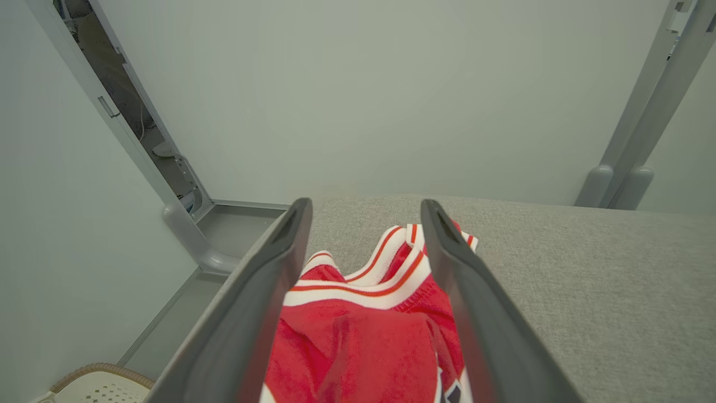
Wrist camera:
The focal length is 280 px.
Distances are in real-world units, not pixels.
Question: If I drew a straight line from the point at <598, 125> to the point at <132, 282>, how long would it be?
Answer: 85.9cm

Question: Hey, which is nearer the camera, the point at <535, 80> or the point at <197, 109>?
Answer: The point at <535, 80>

Question: Estimate the camera's range to the point at <598, 125>.
Answer: 44.0cm

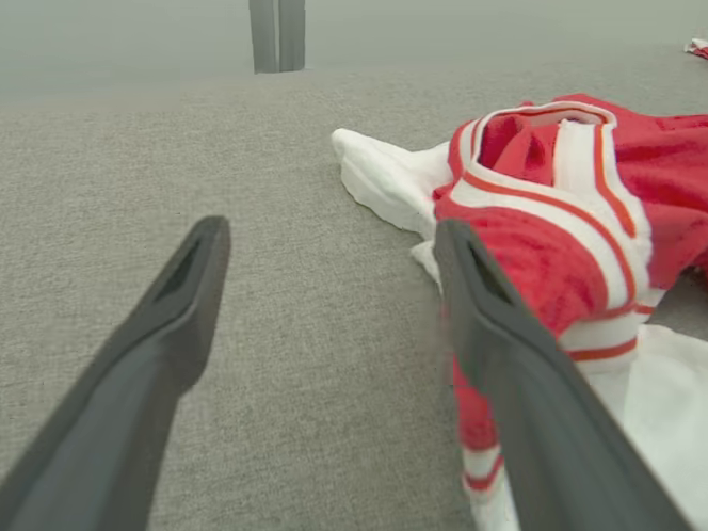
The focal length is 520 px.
Question: If I drew a straight line from the point at <105, 315> to the point at <540, 485>, how long would it be?
Answer: 19.0cm

Question: Hey, which is nearer the camera, the point at <165, 154> or the point at <371, 355>?
Answer: The point at <371, 355>

Question: Estimate the camera's range to the point at <105, 315>.
Answer: 21.1cm

